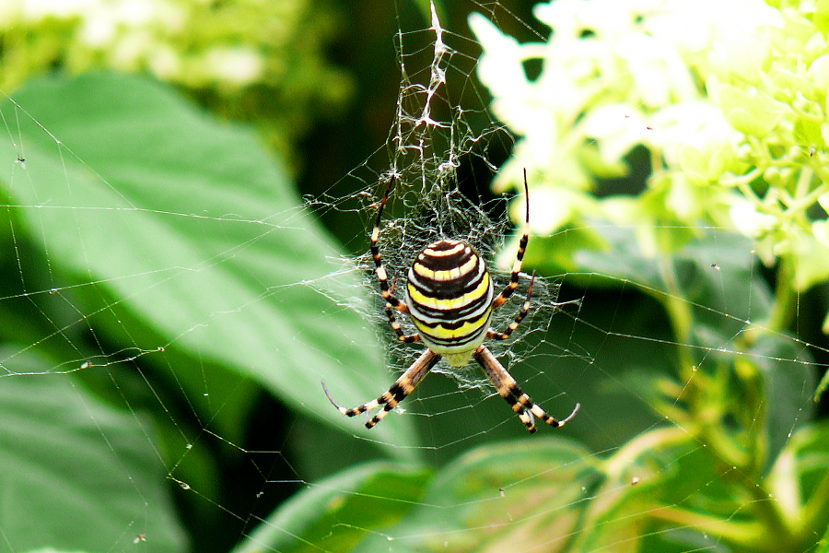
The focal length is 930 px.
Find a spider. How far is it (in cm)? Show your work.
Pixel: (453, 319)
Opposite edges: (394, 179), (531, 431)
Size in pixels = sqrt((531 - 394)^2 + (431 - 179)^2) = 287 px
Actual size ≈ 3.5 cm
Depth = focal length * actual size / size in pixels = 930 * 3.5 / 287 = 11.3 cm
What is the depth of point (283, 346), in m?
0.12
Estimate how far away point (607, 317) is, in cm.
15.7
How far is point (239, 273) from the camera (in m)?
0.12
